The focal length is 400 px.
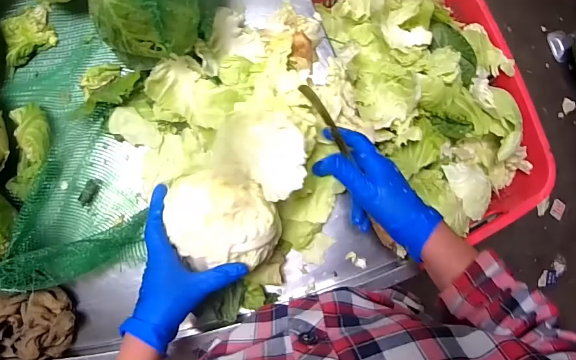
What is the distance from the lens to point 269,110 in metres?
0.424

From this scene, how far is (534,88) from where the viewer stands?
50.02 inches

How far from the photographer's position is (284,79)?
459 mm

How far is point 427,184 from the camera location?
0.728 meters

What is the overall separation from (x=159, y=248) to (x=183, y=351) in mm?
151

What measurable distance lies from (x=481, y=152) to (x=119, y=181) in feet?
2.281

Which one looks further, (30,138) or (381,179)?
(30,138)

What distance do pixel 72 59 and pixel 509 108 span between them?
790mm

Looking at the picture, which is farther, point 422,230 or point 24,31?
point 24,31

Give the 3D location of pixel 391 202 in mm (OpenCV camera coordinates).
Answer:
(101, 24, 386)

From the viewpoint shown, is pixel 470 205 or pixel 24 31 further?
pixel 470 205

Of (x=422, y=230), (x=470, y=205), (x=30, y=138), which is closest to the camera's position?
(x=422, y=230)

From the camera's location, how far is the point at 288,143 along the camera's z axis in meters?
0.419

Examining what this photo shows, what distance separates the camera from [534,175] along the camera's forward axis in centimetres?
75.3

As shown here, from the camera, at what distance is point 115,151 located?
1.647 ft

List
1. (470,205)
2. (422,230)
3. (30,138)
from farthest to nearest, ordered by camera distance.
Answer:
(470,205)
(30,138)
(422,230)

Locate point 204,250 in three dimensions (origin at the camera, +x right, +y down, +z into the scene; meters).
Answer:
(-0.082, 0.071, 0.389)

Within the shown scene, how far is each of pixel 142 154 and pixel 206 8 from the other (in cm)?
21.0

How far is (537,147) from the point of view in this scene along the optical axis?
0.729 m

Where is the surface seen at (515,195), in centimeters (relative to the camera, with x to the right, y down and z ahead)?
(48.9, 4.9, 76.1)

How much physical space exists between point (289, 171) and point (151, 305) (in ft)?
0.638

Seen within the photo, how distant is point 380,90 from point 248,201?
18.30 inches

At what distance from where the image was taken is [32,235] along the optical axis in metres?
0.434
